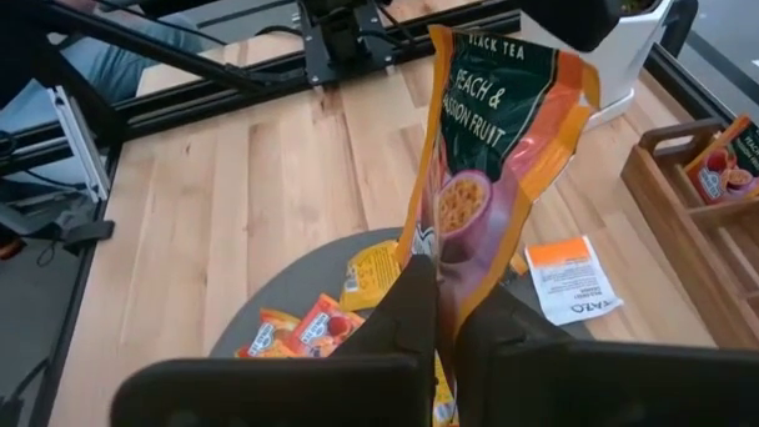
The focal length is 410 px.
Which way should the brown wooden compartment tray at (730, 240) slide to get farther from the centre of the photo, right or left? Right.
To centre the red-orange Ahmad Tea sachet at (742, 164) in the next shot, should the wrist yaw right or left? Right.
